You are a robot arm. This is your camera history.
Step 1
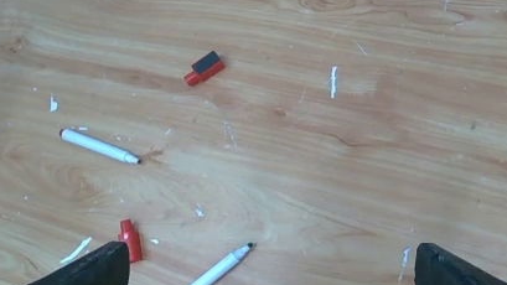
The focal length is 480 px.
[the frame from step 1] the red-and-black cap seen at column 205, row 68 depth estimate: 38.9 cm.
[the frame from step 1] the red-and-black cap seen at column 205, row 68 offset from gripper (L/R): Left by 5.0 cm.
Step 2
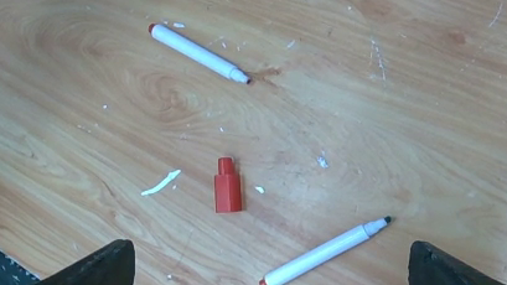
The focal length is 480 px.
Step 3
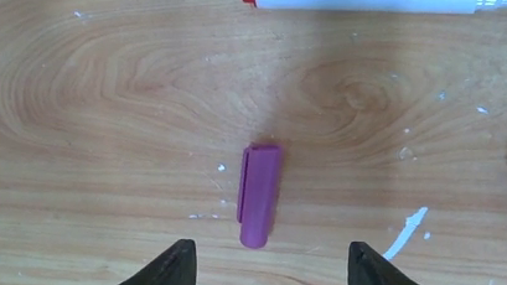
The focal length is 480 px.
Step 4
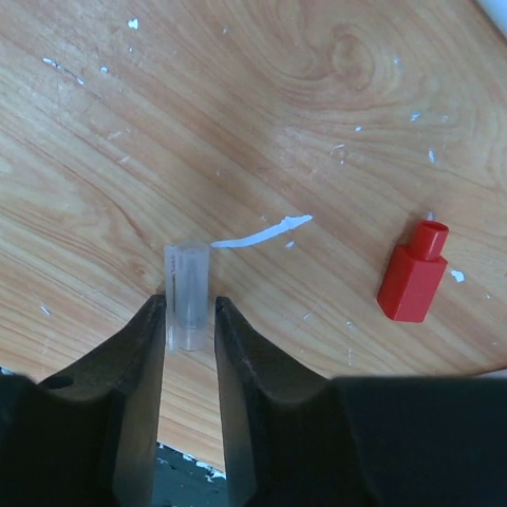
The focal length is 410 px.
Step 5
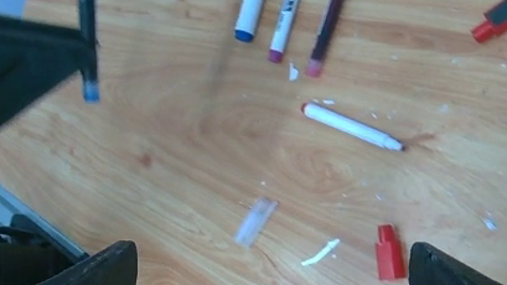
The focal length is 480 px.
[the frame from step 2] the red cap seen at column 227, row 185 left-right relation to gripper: Left.
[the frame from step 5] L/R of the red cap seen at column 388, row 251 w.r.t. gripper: Right.
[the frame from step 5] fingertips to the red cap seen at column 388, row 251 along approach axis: 7.8 cm.
